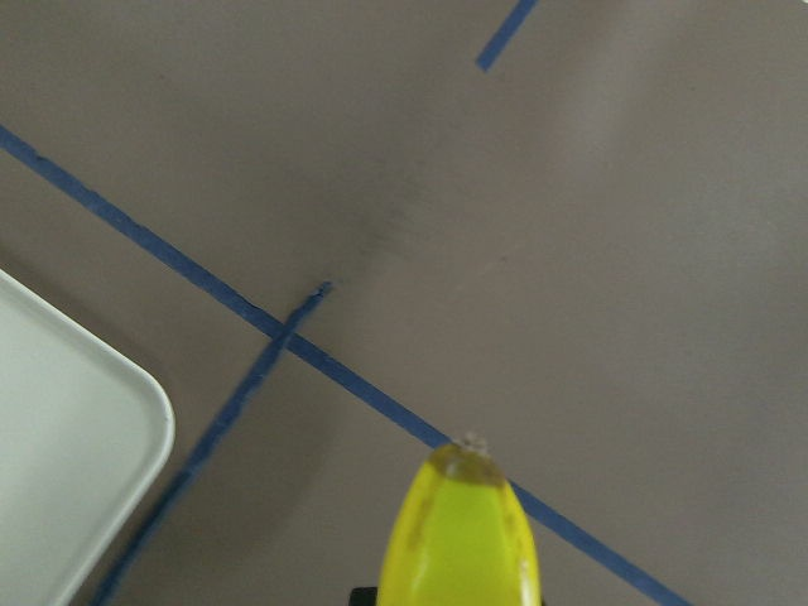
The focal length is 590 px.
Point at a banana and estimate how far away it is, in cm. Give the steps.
Pixel: (461, 549)
Edge pixels: (397, 521), (527, 521)
Apparent span = 527 − 397 = 130 px
Real span ≈ 2.4 cm
Distance = focal length × real span / apparent span = 590 × 2.4 / 130 = 10.9 cm
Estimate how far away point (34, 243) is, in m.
0.32
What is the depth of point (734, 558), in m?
0.33
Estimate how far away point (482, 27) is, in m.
0.37
